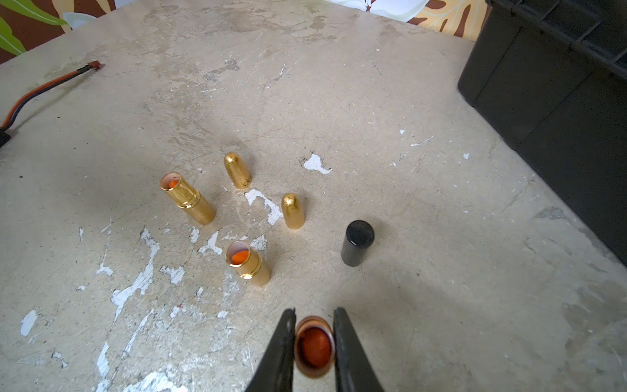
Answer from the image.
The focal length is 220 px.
how far between the cap at (357, 242) and pixel (342, 179)
Measure in meters. A rough figure will do. Format: JSON
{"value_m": 0.09}
What's the depth to the cap at (357, 242) (meters)? A rough figure will do. Format: JSON
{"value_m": 0.15}
Which one is more in the foreground, pixel (53, 13) or the lipstick tube at (313, 345)? Format: JSON
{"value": "lipstick tube at (313, 345)"}
Taking depth into account, what's the distance between the lipstick tube at (313, 345) and pixel (178, 301) (meters)? A rough figure will do. Format: JSON
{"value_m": 0.15}
Depth to pixel (281, 114), please. Measure in meters. A rough figure will do. Format: JSON
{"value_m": 0.28}
how much behind pixel (411, 282) is pixel (285, 228)
Measure in meters. A rough figure will do. Format: JSON
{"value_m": 0.03}
